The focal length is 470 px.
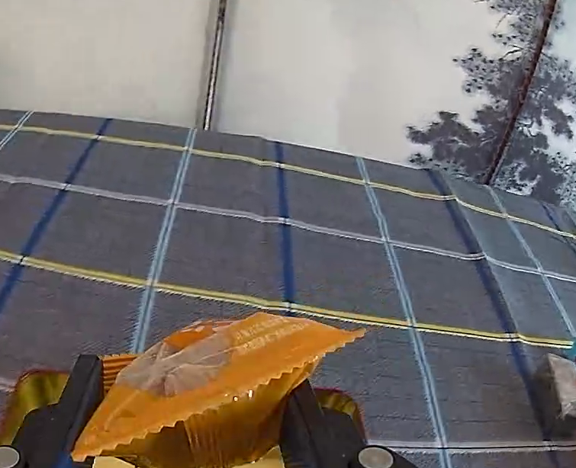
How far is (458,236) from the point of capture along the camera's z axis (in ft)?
1.674

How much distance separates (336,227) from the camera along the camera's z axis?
463 millimetres

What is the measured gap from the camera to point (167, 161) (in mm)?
490

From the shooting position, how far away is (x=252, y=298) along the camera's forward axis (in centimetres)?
35.7

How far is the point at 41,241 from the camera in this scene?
13.65 inches

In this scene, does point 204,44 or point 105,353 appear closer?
point 105,353

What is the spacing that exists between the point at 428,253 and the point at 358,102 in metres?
0.340

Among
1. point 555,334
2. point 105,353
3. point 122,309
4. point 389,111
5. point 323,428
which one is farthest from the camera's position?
point 389,111

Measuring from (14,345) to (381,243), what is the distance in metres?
0.341

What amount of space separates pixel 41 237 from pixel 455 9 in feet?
2.110

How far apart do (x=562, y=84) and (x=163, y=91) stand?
0.688 meters

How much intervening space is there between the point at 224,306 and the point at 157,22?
0.479 metres

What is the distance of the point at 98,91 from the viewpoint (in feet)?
2.213

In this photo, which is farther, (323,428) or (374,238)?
(374,238)

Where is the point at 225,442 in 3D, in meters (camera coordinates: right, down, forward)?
(-0.012, 0.046, 0.096)

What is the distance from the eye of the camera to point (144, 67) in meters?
0.661

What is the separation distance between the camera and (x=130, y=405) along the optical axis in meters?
0.081

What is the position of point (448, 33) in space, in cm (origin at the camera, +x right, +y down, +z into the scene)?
(25.9, -30.3, 65.1)

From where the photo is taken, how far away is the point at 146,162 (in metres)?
0.480

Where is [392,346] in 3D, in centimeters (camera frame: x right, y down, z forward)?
(8.3, 8.6, 35.3)

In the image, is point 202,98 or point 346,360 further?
point 202,98

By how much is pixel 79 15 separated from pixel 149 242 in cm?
44.3

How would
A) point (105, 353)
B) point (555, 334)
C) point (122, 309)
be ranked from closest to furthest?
1. point (105, 353)
2. point (122, 309)
3. point (555, 334)
